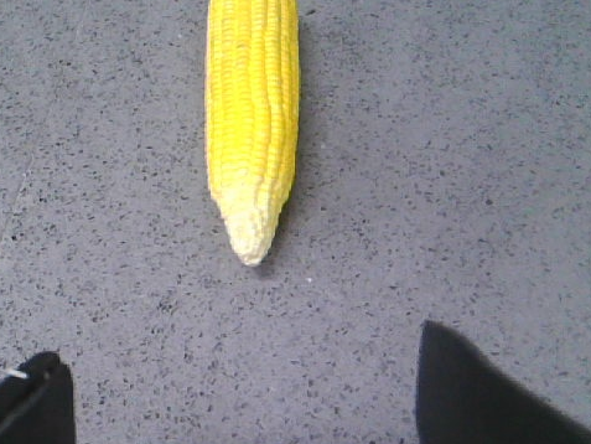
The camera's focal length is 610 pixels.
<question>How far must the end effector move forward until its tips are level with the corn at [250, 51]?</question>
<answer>216 mm</answer>
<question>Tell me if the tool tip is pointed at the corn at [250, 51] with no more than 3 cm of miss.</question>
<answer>nope</answer>
